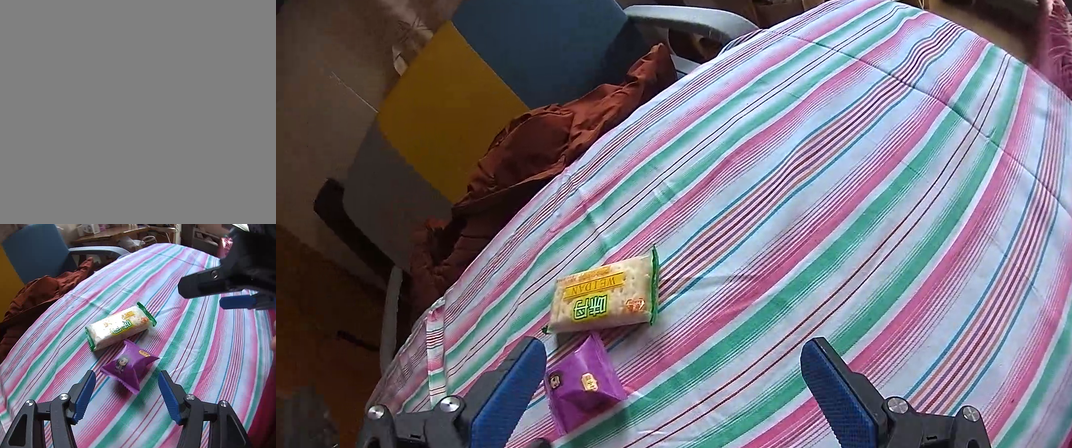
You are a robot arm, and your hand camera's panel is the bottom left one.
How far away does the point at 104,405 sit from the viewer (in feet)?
0.46

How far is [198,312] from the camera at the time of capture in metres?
0.22

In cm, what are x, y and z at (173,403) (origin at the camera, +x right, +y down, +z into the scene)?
(2.6, 4.8, 7.8)

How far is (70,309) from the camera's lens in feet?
0.80

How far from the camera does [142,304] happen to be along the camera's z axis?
0.24 m

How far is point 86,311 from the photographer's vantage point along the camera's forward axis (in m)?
0.24

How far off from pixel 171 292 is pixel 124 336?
154 mm

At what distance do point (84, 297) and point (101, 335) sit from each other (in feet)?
0.47

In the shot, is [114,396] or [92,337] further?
[92,337]

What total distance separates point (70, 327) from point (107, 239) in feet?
2.43

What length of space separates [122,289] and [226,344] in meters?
0.24

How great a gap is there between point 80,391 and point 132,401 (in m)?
0.09

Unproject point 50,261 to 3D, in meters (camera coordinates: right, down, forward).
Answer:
(-0.528, -0.474, 0.527)

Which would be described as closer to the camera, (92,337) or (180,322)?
(92,337)

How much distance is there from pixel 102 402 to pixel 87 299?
21.5 cm

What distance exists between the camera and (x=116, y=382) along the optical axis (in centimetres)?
15.8

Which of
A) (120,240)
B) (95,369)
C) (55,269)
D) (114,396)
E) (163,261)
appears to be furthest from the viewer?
(120,240)

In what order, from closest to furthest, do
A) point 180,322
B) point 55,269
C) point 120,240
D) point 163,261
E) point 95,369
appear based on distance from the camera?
point 95,369 → point 180,322 → point 163,261 → point 55,269 → point 120,240

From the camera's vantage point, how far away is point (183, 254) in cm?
39.9

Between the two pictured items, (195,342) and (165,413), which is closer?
(165,413)

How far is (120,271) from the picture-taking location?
0.32 m

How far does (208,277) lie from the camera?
6.9 cm

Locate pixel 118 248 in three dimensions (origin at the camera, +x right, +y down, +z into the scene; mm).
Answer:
(-85, -427, 496)
